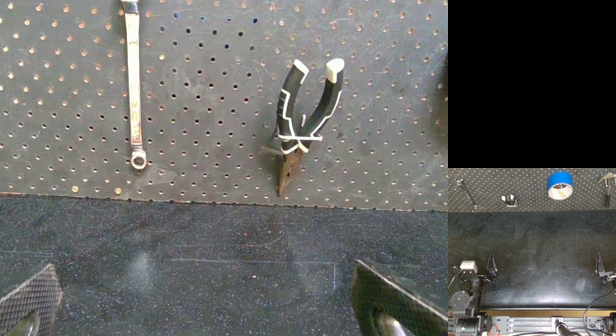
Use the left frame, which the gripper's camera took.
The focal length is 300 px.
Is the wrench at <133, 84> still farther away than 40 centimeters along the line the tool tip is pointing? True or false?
False.
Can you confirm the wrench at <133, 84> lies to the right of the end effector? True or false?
False.
